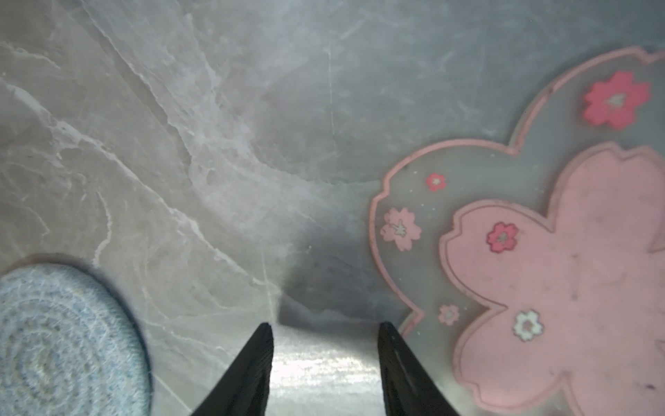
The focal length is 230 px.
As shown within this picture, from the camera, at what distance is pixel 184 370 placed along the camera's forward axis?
0.113 meters

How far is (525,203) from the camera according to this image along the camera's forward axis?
0.084 metres

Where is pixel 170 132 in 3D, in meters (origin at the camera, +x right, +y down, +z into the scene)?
(-0.070, -0.029, 0.107)

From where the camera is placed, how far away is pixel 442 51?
87 millimetres

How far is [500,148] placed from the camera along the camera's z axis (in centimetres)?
8.4

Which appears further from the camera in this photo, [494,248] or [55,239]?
[55,239]

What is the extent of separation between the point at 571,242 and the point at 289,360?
11.7 centimetres

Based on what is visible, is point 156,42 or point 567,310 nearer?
point 567,310

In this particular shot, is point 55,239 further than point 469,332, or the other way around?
point 55,239

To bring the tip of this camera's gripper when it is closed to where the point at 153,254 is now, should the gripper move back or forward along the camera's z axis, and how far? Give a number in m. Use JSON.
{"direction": "forward", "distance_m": 0.018}

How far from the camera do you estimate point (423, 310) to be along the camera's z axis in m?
0.092

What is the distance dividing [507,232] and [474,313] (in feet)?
0.102

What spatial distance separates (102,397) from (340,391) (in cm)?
11.8

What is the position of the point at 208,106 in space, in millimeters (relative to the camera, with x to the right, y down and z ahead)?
(-51, -39, 103)

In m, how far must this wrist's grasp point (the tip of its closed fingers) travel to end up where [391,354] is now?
0.030

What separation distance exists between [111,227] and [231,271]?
6.6 centimetres

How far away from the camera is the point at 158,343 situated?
0.375ft

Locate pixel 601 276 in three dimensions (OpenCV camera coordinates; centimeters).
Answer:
(9.7, 2.5, 8.2)

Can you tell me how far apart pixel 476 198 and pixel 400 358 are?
5.9 cm

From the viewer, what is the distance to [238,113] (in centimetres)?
10.1

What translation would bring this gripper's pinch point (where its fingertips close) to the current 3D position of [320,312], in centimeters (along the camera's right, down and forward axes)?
(-0.1, -0.6, 0.5)

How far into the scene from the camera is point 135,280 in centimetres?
11.4

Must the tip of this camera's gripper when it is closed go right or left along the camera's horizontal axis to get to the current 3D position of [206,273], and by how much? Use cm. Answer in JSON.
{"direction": "left", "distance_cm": 5.3}

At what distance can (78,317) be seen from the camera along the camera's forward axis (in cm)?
11.4

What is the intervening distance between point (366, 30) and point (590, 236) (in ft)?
0.350
